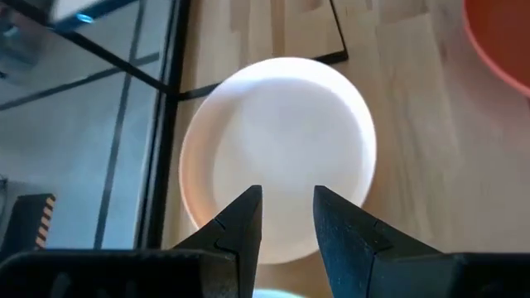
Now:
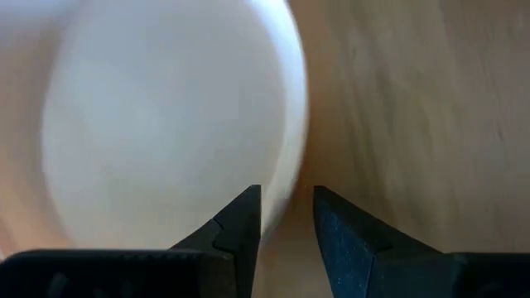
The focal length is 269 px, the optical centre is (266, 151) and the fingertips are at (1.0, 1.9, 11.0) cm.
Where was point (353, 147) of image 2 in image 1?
[400, 195]
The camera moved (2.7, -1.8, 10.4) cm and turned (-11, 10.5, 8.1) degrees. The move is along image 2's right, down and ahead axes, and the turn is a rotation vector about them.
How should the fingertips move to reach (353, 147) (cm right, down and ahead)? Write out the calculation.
Same point in image 1: (400, 195)
Lens distortion: small
With the camera's turn undone = (400, 195) rotated by (11, -10.5, -8.1) degrees = (343, 127)
Parallax in y = 127 - 147 = -20 px
Pixels from centre = 127 - 151 = -24 px
Depth = (focal length * move down - pixels from centre * move ahead) / parallax = (269 * (-1.8) - (-24) * 10.4) / (-20) = (-484.2 - (-249.6)) / (-20) = -234.6 / (-20) = 11.7 cm
Right of the camera = (x - centre x) * depth / focal length = (353 - 266) * 11.7 / 269 = 3.8 cm
Down from the camera = (y - centre y) * depth / focal length = (147 - 151) * 11.7 / 269 = -0.2 cm
From the fingertips = (right, down, depth) - fingertips = (3.8, -0.2, 11.7) - (1.0, 1.9, 11.0) = (2.8, -2.1, 0.7) cm
Would the fingertips close on that exact spot? maybe
